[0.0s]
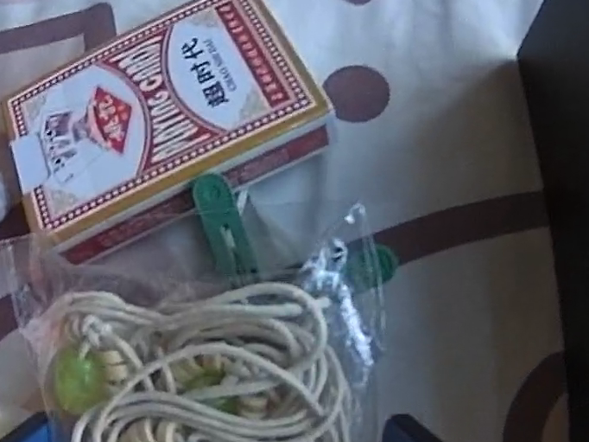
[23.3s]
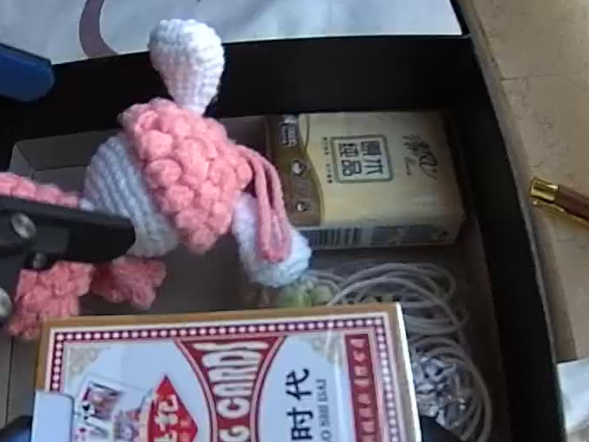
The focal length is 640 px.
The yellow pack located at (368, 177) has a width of 2.7 inches.
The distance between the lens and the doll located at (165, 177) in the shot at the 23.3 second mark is 8.1 inches.
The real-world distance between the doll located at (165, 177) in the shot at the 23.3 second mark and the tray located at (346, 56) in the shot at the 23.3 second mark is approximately 3.3 inches.
